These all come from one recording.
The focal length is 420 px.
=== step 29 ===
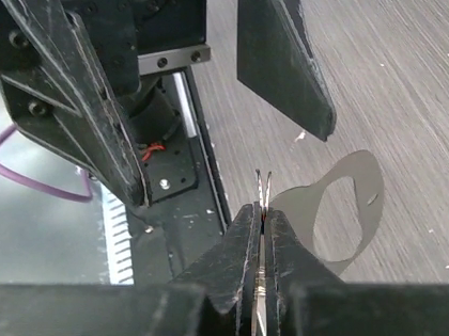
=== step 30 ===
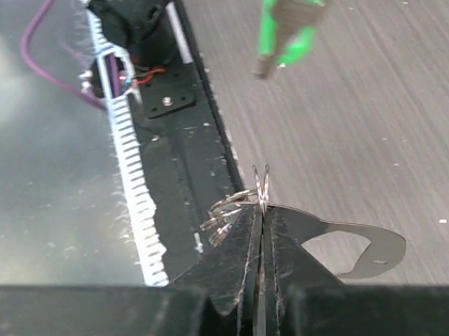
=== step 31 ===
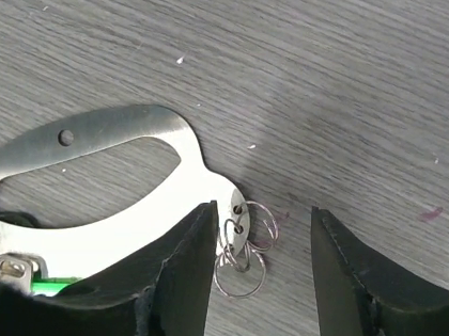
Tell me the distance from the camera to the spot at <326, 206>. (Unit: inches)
6.9

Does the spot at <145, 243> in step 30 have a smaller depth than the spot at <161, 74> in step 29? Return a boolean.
False

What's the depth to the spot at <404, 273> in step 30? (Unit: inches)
16.3

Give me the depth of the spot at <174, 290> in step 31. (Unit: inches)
3.4

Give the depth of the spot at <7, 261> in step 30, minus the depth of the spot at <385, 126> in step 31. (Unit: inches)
14.3

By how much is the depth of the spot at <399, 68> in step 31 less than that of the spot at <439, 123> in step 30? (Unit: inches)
11.9

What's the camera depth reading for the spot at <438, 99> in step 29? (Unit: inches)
16.4

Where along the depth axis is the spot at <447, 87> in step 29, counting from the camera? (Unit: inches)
16.5

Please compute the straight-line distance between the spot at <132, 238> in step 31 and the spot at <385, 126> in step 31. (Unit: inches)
4.8

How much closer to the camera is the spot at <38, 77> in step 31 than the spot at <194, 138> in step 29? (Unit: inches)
11.7

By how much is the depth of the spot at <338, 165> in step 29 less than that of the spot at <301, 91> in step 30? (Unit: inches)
4.2

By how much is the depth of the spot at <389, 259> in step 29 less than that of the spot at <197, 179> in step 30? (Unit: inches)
6.0

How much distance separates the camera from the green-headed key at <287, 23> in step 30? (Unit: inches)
6.4

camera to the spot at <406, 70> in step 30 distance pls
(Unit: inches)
19.7

